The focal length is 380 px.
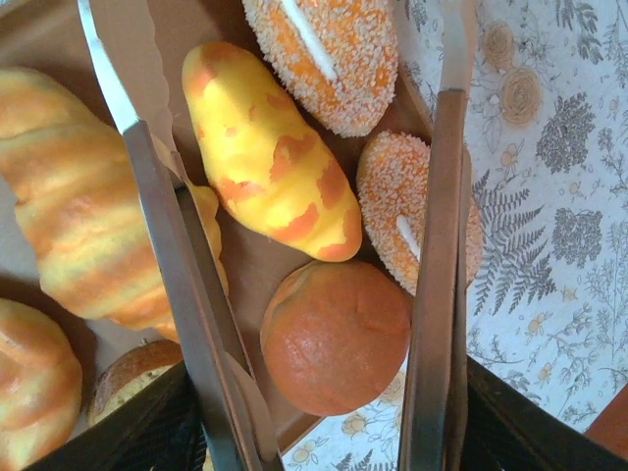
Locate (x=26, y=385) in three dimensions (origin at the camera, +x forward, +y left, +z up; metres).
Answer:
(0.171, 0.131, -0.066)

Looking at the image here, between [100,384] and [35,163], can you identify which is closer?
[35,163]

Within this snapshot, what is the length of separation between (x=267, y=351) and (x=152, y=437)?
14.9 cm

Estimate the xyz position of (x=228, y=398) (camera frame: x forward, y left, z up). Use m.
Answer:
(0.078, 0.018, -0.033)

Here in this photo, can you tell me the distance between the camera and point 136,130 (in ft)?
0.30

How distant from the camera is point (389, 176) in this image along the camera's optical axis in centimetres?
20.5

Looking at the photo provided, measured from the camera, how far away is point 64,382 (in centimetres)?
18.1

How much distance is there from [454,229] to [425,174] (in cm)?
11.9

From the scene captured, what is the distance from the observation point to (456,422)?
77mm

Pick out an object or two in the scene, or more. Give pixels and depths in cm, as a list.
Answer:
- round orange bun (334, 338): 19.8 cm
- yellow roll (269, 153): 17.3 cm

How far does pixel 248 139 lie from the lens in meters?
0.17

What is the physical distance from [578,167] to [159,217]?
33.7cm

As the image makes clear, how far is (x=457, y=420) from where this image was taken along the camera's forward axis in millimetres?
77

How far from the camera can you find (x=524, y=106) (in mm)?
273

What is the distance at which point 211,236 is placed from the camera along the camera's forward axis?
17.8 centimetres

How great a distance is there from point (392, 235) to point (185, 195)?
0.429ft

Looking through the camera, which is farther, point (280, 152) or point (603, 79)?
point (603, 79)

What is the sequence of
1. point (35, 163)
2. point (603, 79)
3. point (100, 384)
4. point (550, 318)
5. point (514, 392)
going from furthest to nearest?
point (550, 318)
point (603, 79)
point (100, 384)
point (35, 163)
point (514, 392)
